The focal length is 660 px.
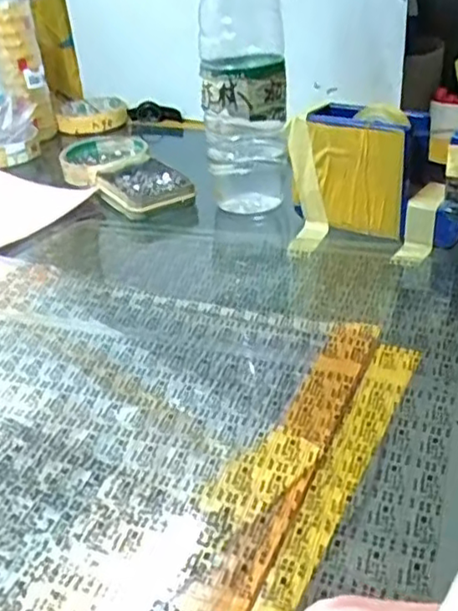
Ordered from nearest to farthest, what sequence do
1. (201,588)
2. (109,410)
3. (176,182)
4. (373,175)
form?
(201,588)
(109,410)
(373,175)
(176,182)

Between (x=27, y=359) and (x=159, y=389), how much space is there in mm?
84

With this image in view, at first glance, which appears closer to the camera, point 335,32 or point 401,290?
point 401,290

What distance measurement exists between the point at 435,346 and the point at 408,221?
140 millimetres

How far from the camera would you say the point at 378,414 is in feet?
1.00

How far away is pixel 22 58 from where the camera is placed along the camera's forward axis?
0.73m

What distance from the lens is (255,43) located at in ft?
1.72

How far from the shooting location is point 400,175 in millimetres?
454

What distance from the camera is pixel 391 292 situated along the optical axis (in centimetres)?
39.9

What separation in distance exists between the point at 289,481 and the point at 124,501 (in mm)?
69

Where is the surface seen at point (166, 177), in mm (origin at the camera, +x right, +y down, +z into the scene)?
(-56, -116, 593)

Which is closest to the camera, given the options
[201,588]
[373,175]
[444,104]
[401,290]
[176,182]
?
[201,588]

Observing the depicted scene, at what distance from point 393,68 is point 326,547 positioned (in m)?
0.54

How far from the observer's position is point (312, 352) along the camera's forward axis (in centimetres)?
35.1

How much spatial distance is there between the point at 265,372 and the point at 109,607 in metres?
0.14

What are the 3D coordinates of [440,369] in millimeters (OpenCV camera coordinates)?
(107, 33, 330)

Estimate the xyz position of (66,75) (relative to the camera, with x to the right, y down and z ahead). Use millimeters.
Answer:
(-208, -295, 842)

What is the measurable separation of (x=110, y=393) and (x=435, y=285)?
21.0 centimetres

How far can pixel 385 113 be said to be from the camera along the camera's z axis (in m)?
0.45

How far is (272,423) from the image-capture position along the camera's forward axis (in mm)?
304

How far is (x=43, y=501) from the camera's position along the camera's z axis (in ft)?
0.90

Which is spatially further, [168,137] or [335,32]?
[168,137]

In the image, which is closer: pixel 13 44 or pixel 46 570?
pixel 46 570
